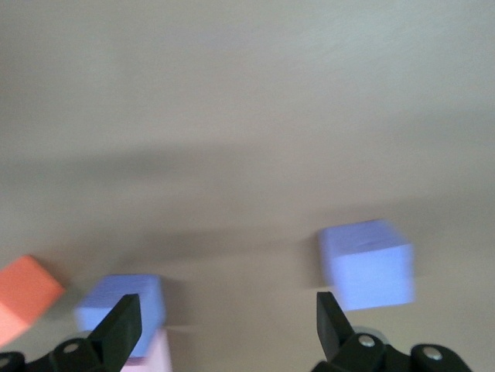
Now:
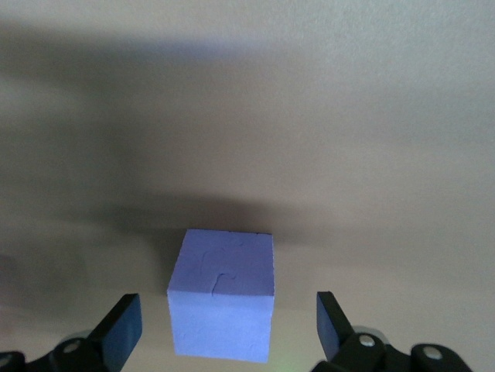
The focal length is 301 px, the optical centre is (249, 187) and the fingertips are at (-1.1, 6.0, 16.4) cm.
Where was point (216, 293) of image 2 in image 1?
[368, 251]
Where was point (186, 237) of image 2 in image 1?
[329, 232]
